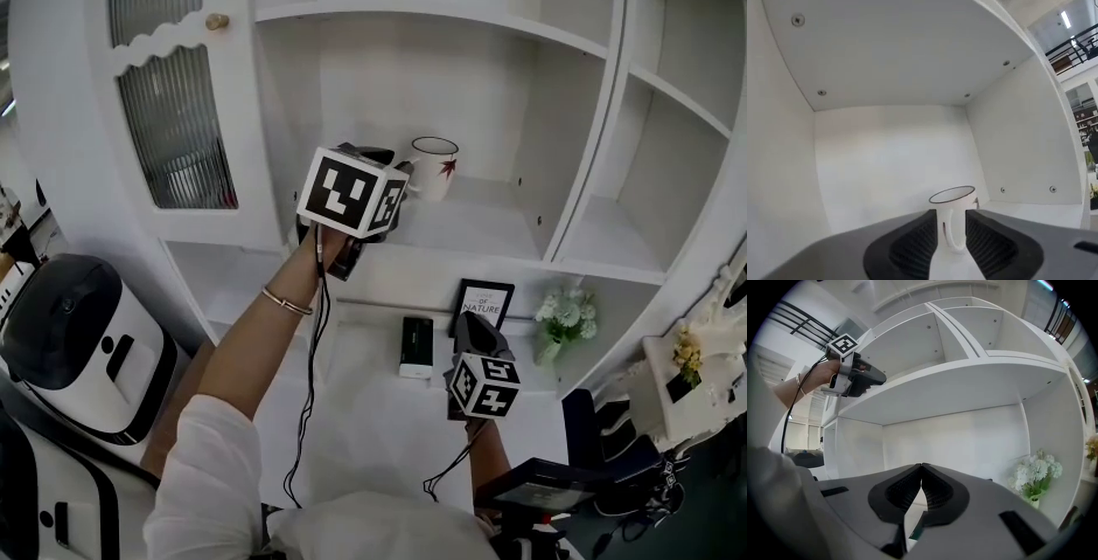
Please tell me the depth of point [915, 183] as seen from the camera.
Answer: About 26.8 cm from the camera.
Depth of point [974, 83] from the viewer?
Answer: Roughly 26.3 cm.
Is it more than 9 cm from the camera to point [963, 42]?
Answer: yes
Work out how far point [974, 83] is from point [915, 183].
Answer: Straight line: 26.3 cm.
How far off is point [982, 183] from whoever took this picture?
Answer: The camera is 32.3 cm from point [982, 183].
